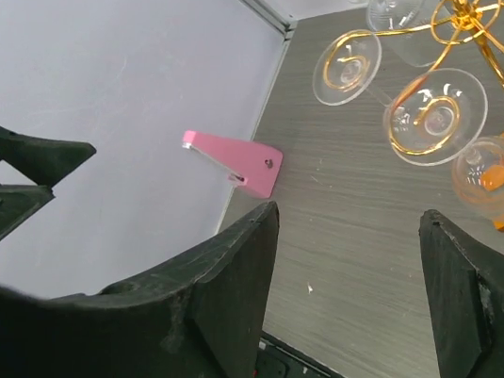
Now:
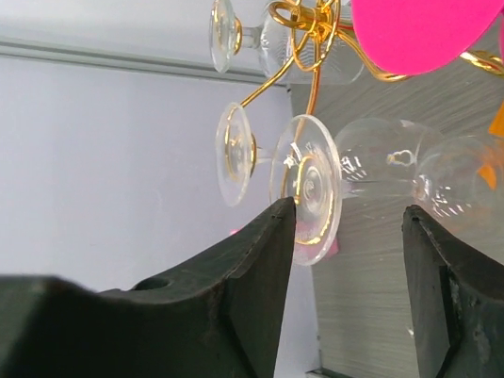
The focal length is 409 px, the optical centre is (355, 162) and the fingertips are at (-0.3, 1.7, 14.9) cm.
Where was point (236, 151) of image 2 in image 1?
[346, 66]
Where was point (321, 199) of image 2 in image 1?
[447, 131]
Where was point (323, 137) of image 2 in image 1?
[479, 91]
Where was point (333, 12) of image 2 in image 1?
[489, 18]
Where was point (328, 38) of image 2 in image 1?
[473, 31]
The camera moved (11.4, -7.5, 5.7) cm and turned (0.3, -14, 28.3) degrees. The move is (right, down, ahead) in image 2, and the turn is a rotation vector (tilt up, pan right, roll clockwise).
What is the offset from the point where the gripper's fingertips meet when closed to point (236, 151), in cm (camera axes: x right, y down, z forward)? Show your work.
Same point in image 1: (346, 66)
Lens distortion: small
Without the rotation = (346, 66) rotated by (-0.3, 14, -28.3) degrees = (398, 59)
Shift in x = 398 - 236 = 162 px
Pixels from centre = 398 - 355 = 43 px
Depth = (focal length * move right - pixels from centre * move ahead) / shift = (409 * 11.4 - 43 * 5.7) / 162 = (4662.6 - 245.1) / 162 = 4417.5 / 162 = 27.3 cm
Right of the camera = (x - centre x) * depth / focal length = (236 - 355) * 27.3 / 409 = -7.9 cm
Down from the camera = (y - centre y) * depth / focal length = (151 - 162) * 27.3 / 409 = -0.7 cm
From the fingertips = (right, down, depth) - fingertips = (-7.9, -0.7, 27.3) - (-0.3, 1.7, 14.9) = (-7.6, -2.4, 12.4) cm
Between the fingers? no
